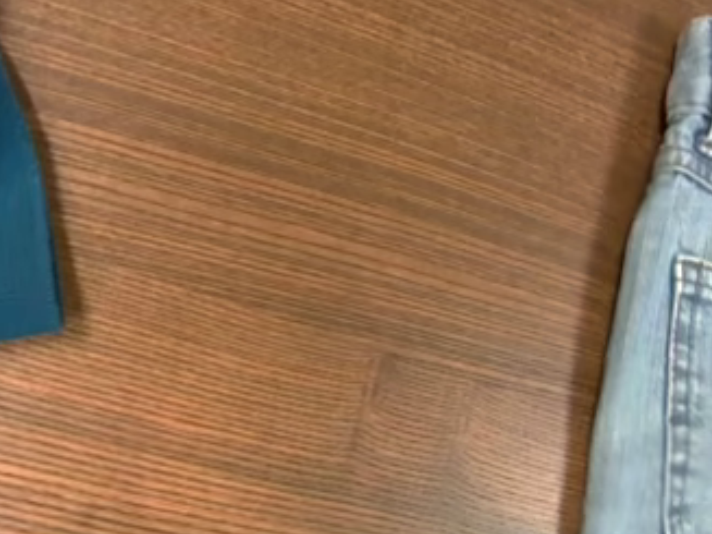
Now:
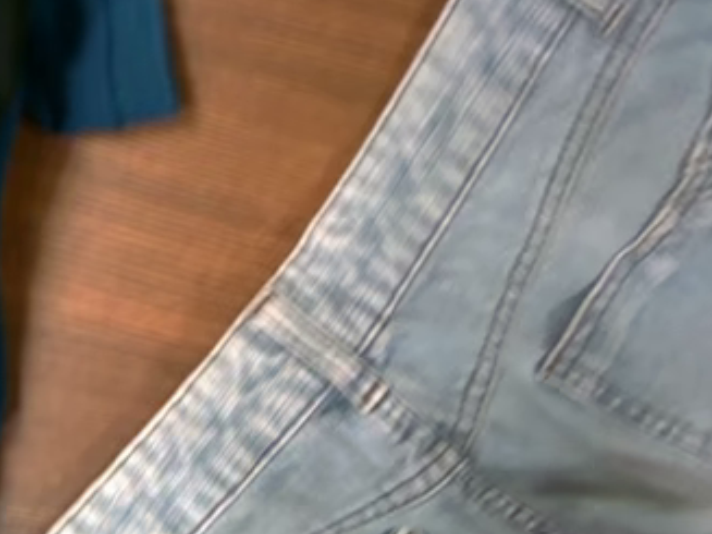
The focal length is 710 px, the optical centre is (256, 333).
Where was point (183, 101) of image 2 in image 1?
[71, 307]
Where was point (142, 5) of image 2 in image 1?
[24, 205]
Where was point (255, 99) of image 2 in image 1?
[153, 304]
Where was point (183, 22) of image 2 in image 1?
[72, 221]
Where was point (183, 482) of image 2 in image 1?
out of view
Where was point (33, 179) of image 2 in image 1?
out of view
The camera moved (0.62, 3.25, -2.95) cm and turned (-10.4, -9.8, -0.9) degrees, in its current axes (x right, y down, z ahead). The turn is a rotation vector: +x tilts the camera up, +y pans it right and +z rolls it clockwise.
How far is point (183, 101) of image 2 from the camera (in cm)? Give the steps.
Same point in image 1: (71, 307)
Lens distortion: small
Without the rotation = (71, 307) rotated by (10.4, 9.8, 0.9) degrees = (195, 176)
Disparity in y = 176 - 101 = 75 px
Pixels from centre = 176 - 333 = -157 px
Depth = (focal length · move down - pixels from centre · move ahead) / disparity = (710 · 3.25 - (-157) · (-2.95)) / 75 = (2307.5 - 463.15) / 75 = 1844.35 / 75 = 24.6 cm
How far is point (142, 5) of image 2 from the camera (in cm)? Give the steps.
Same point in image 1: (24, 205)
Lens distortion: small
Without the rotation = (24, 205) rotated by (10.4, 9.8, 0.9) degrees = (148, 71)
Disparity in y = 71 - 5 = 66 px
Pixels from centre = 71 - 333 = -262 px
Depth = (focal length · move down - pixels from centre · move ahead) / disparity = (710 · 3.25 - (-262) · (-2.95)) / 66 = (2307.5 - 772.9) / 66 = 1534.6 / 66 = 23.3 cm
